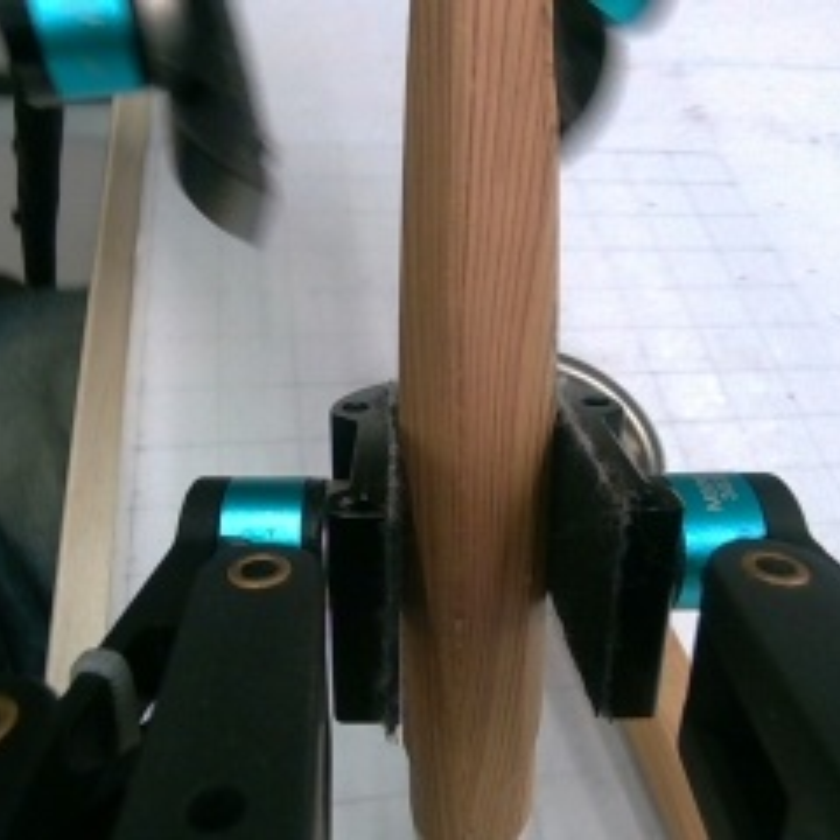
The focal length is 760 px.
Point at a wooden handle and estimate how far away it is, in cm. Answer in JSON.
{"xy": [477, 358], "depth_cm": 8.2}
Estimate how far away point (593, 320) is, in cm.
26.8
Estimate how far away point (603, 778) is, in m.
0.183
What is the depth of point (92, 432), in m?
0.225
